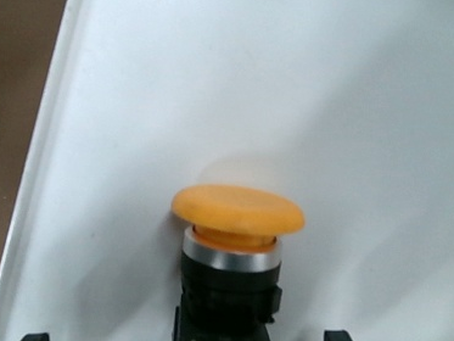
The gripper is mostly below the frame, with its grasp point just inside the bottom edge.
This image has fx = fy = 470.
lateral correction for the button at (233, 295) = right
